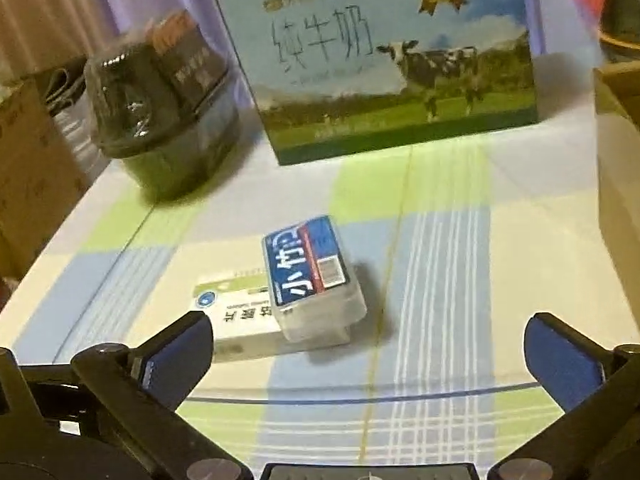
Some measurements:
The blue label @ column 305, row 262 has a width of 4.8 cm.
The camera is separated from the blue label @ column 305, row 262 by 33.7 cm.
